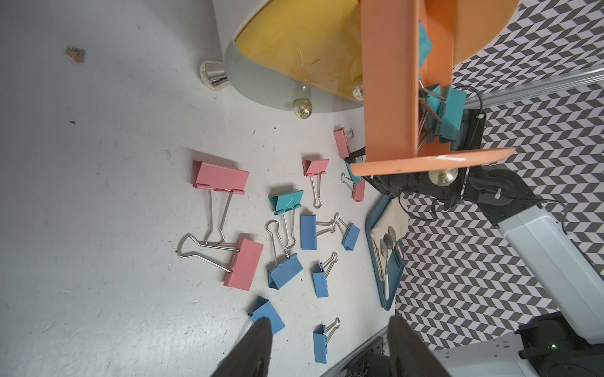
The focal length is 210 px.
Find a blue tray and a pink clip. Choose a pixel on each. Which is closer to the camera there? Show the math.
Blue tray: at (395, 267), depth ~ 72.8 cm
Pink clip: at (215, 177), depth ~ 21.9 cm
Comparison: 21.9 < 72.8
Answer: pink clip
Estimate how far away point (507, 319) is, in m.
0.64
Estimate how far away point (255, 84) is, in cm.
19.5
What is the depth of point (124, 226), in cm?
17.0
